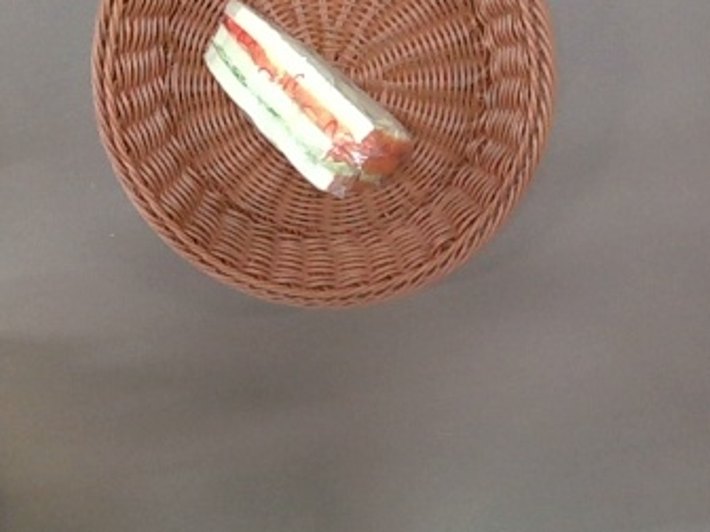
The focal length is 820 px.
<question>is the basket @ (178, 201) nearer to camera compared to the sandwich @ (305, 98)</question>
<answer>no</answer>
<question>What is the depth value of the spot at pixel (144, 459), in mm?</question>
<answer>670mm</answer>
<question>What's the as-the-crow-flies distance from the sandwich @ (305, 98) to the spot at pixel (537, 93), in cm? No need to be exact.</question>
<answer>15cm</answer>
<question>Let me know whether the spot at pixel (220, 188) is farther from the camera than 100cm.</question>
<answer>no</answer>
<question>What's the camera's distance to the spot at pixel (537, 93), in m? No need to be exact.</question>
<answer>0.52m</answer>
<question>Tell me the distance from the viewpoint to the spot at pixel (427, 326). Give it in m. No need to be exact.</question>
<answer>0.63m</answer>
